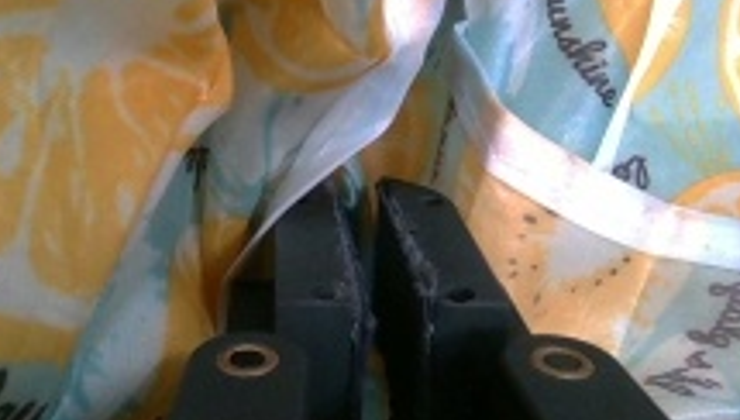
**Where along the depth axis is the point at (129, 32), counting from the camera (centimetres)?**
6.9

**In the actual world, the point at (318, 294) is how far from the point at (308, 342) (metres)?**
0.005

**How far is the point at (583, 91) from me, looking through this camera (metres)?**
0.122

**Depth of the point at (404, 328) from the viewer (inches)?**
3.2

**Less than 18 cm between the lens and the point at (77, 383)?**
Yes.

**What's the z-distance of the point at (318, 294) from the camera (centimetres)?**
7.6

